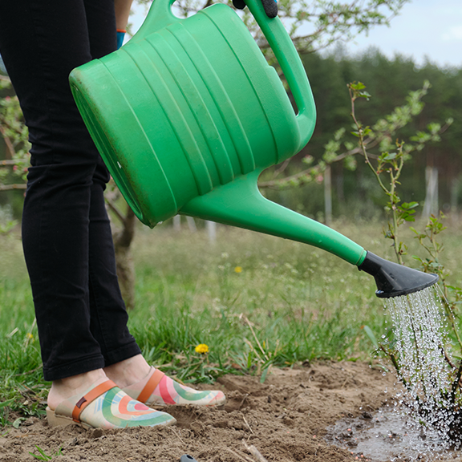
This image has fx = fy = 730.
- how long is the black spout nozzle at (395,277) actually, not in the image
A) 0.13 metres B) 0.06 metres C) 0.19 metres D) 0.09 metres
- A)
